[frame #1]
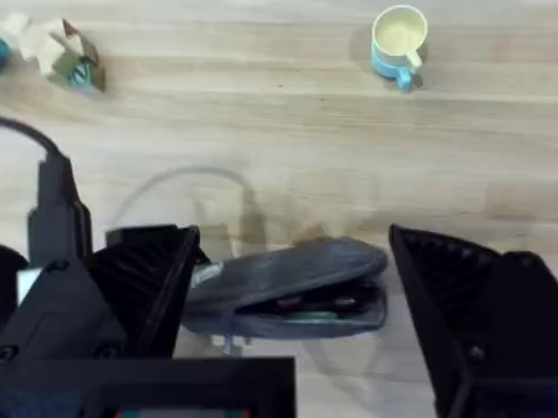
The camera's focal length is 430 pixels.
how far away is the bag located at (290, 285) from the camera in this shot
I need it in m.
approx. 0.414 m
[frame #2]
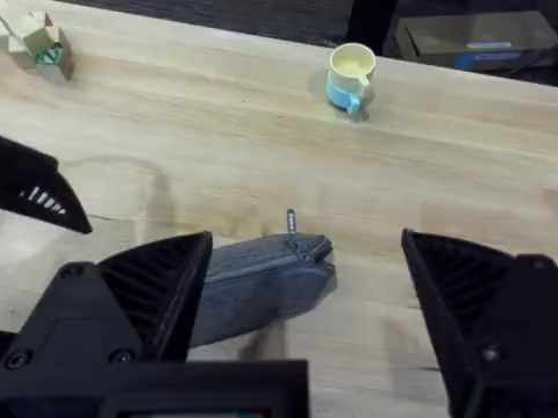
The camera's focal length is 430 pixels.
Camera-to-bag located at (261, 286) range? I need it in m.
approx. 0.377 m
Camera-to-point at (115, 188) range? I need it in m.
approx. 0.504 m
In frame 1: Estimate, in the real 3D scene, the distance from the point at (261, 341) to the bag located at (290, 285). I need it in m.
approx. 0.106 m
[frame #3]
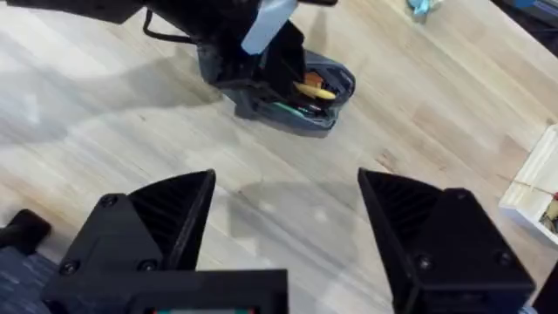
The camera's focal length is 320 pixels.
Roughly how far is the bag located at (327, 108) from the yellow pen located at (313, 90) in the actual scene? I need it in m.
approx. 0.045 m
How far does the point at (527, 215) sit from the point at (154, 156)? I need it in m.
approx. 0.600 m
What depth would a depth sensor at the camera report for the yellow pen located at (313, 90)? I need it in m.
approx. 0.432 m
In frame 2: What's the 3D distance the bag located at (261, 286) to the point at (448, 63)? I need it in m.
approx. 1.631 m
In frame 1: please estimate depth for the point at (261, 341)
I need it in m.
approx. 0.481 m
